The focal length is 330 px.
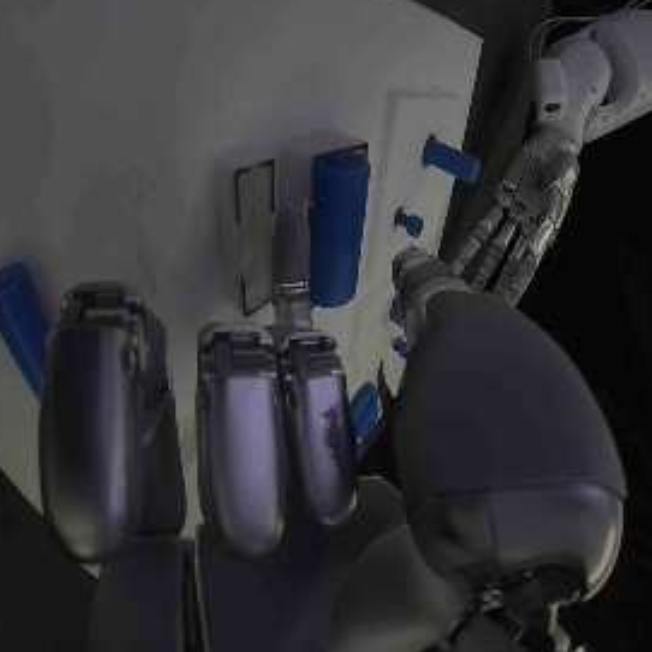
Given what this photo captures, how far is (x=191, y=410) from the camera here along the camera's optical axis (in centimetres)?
15.7

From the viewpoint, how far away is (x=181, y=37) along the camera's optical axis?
0.083 m

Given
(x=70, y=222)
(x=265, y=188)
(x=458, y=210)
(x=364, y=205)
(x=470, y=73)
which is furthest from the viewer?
(x=458, y=210)

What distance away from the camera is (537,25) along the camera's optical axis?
0.369m

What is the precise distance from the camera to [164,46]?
81 mm

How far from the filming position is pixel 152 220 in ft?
0.342

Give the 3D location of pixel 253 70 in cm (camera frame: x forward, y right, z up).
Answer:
(10.8, -3.0, 7.8)

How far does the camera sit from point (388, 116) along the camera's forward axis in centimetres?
17.8

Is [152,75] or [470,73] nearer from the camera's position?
[152,75]

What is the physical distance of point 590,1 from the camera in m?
0.656

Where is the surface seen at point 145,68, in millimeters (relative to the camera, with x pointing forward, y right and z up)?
(80, -58, 62)

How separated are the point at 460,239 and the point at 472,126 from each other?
142 mm

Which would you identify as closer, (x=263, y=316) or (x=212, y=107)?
(x=212, y=107)

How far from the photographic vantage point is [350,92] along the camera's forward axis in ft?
0.489

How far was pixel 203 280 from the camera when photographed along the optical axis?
13.2cm

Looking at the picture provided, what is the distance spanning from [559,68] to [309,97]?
0.336 metres

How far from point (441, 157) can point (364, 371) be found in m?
0.175

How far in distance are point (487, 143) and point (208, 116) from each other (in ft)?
1.243

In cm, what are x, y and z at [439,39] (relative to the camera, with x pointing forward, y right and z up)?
(18.7, 7.9, 16.6)

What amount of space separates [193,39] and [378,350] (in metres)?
0.270

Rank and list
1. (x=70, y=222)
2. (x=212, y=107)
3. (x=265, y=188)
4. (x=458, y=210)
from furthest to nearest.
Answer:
(x=458, y=210)
(x=265, y=188)
(x=212, y=107)
(x=70, y=222)

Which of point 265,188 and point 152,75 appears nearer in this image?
point 152,75

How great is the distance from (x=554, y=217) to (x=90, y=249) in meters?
0.376
